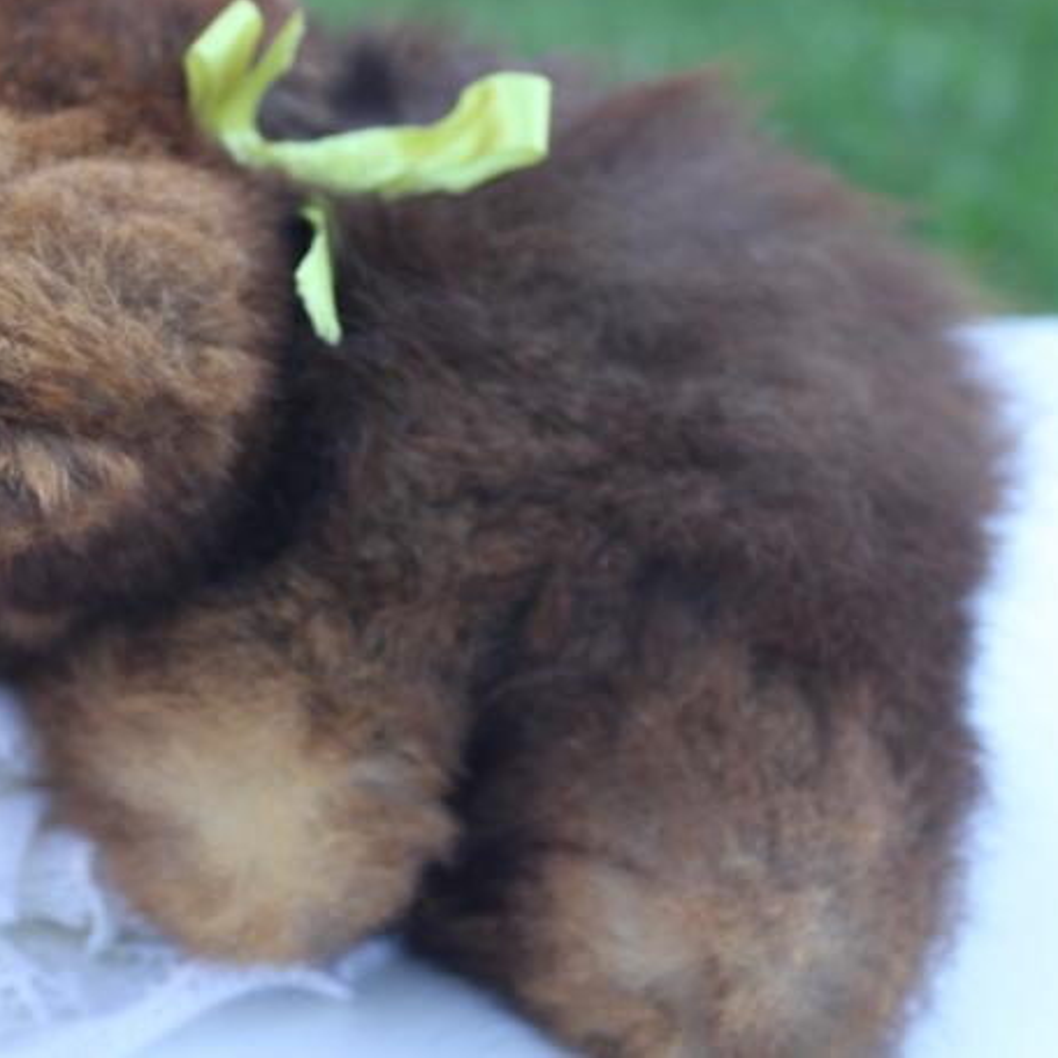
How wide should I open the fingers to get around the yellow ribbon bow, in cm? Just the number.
5.5
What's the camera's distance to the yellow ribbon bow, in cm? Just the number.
39.0
